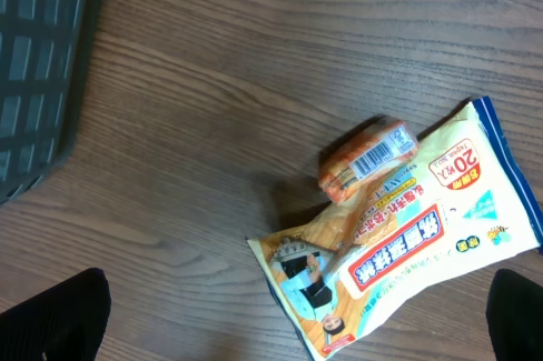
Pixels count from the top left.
If a crop mistakenly cut the part of the basket at column 17, row 7 out of the photo, which half was kept, right or left?
Answer: right
In a list sorted by decreasing x-coordinate, would an object exactly at the image centre come before or after the packet at column 437, row 217?
Answer: after
Suppose a robot must pull the basket at column 17, row 7, not push it, so it lines up with the image centre. Which side of the basket at column 17, row 7 should the gripper hold, left or right?
Answer: right
